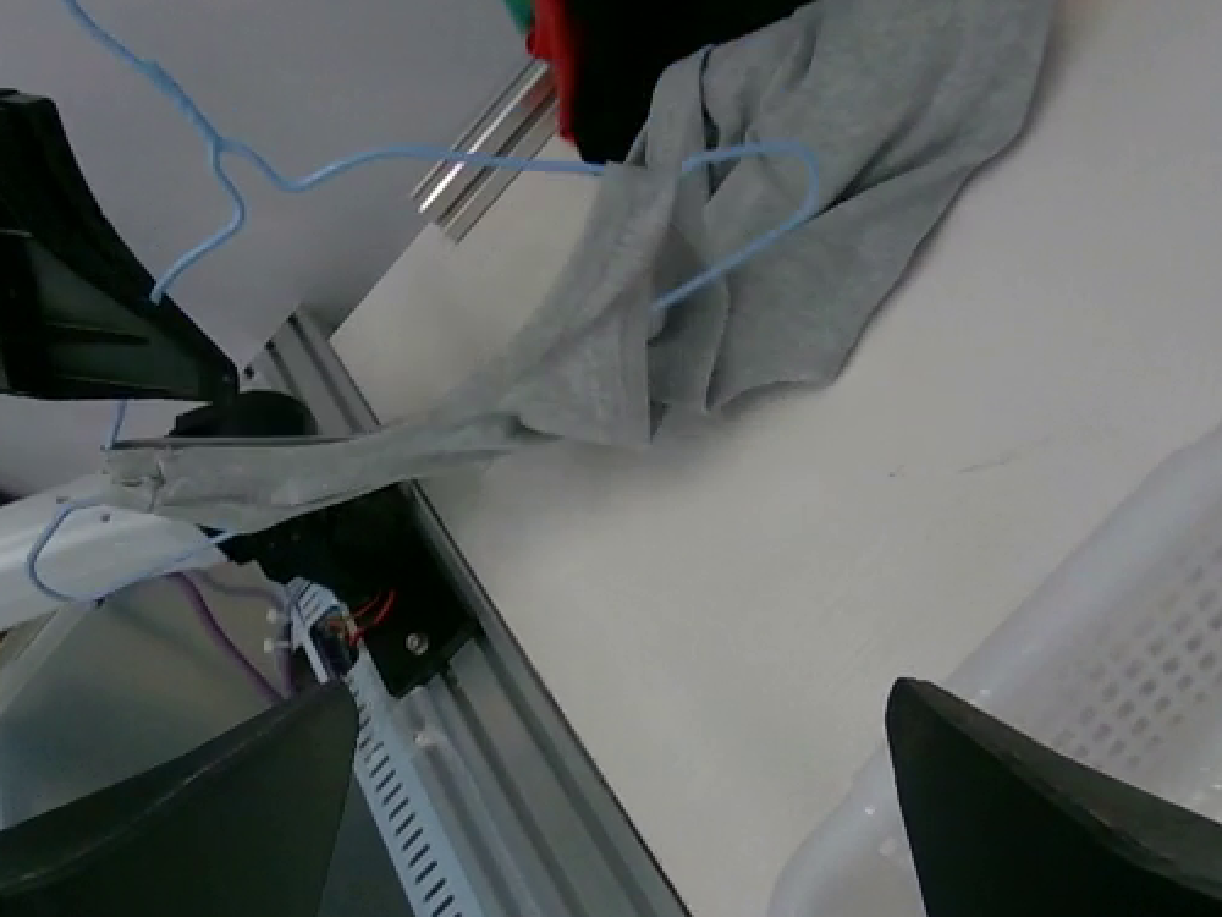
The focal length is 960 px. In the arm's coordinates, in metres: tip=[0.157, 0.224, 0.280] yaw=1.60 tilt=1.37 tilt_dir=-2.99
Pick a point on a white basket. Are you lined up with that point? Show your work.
White basket: at (1213, 654)
Going straight down, the gripper lands at: (1002, 909)
Error right in the picture ≈ 0.088 m
Error up in the picture ≈ 0.071 m
Picture right, in the arm's axes = (cos(yaw), sin(yaw)) = (cos(1.60), sin(1.60)) = (-0.029, 1.000)
Picture up, in the arm's axes = (-sin(yaw), cos(yaw)) = (-1.000, -0.029)
Move = error right × picture right + error up × picture up = 0.088 × (-0.029, 1.000) + 0.071 × (-1.000, -0.029) = (-0.074, 0.086) m
Target = tip + move = (0.157, 0.224) + (-0.074, 0.086) = (0.083, 0.310) m
Length of the move = √((-0.074)² + 0.086²) = 0.113 m
Lined up (within 0.02 m)? 0.113 ≥ 0.02, so no
